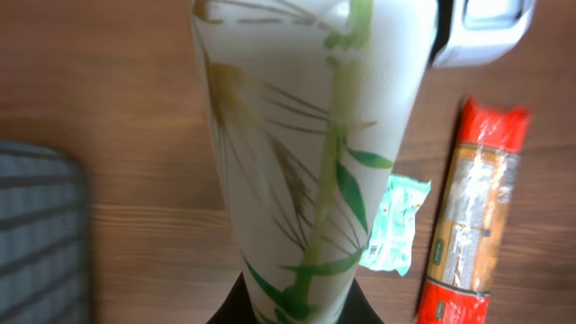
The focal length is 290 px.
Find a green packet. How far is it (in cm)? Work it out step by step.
Position in the image: (387, 256)
Edge pixels: (383, 270), (407, 177)
Size in the image = √((407 - 383)² + (270 - 177)²) = 96 px
Physical size ≈ 12.6 cm
Distance = focal length × physical size / size in the image = 290 × 12.6 / 96 = 38.1 cm
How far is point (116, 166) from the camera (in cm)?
38.7
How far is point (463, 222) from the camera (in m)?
0.372
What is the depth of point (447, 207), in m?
0.382
